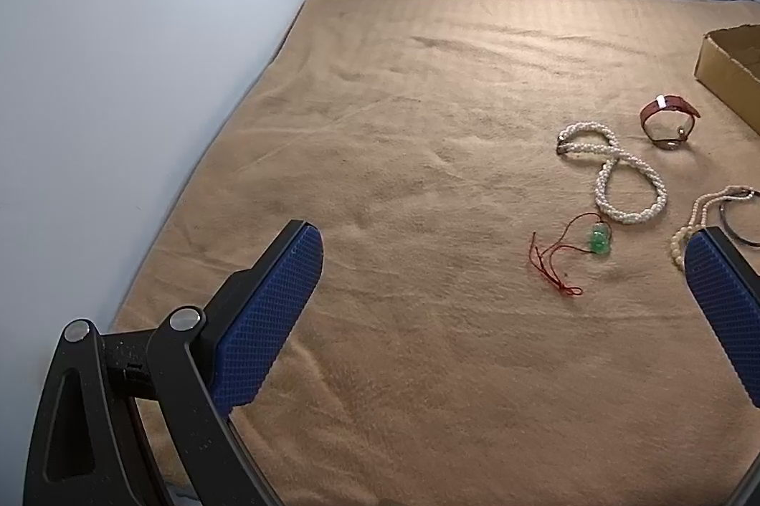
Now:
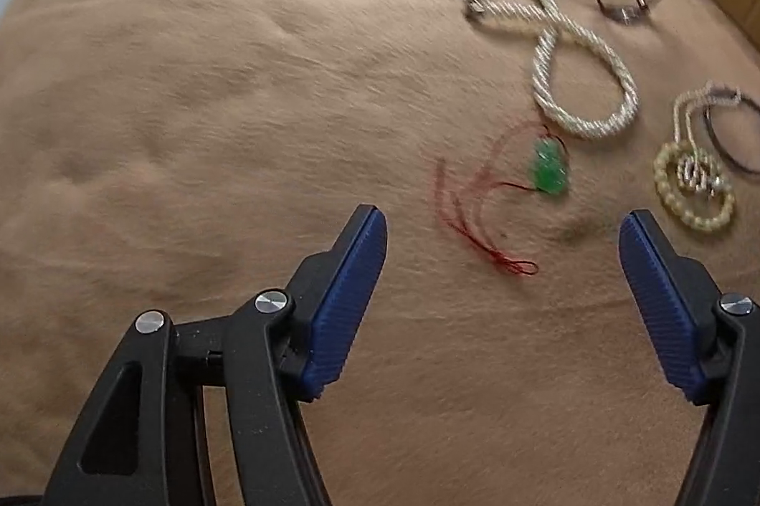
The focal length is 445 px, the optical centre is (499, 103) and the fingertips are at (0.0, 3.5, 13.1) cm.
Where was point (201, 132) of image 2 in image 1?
[389, 213]
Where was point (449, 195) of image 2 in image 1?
[536, 252]
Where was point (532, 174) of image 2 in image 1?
[588, 243]
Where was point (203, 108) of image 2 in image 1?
[392, 201]
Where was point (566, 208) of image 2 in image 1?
[607, 263]
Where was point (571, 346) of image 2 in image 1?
[598, 339]
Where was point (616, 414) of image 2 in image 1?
[622, 385]
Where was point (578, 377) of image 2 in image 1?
[601, 358]
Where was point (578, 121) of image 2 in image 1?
[621, 213]
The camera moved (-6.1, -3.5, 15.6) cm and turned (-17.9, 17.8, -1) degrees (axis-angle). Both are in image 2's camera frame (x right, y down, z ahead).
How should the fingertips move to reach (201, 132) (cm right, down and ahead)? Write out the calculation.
In image 1: (389, 213)
Lens distortion: too large to triangulate
Depth ≈ 19.0 cm
Right of the camera ≈ -15.3 cm
Down from the camera ≈ 1.5 cm
Offset = (right, down, depth) - fingertips = (-15.3, 1.5, 19.0) - (0.0, 3.5, 13.1) = (-15.3, -2.0, 5.9) cm
Between the fingers? no
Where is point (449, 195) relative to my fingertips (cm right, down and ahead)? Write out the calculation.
In image 1: (536, 252)
Lens distortion: too large to triangulate
Depth ≈ 21.0 cm
Right of the camera = (x - centre x) × depth / focal length = (449 - 499) × 21.0 / 445 = -2.4 cm
Down from the camera = (y - centre y) × depth / focal length = (195 - 103) × 21.0 / 445 = 4.3 cm
Offset = (right, down, depth) - fingertips = (-2.4, 4.3, 21.0) - (0.0, 3.5, 13.1) = (-2.4, 0.8, 7.9) cm
Between the fingers? no
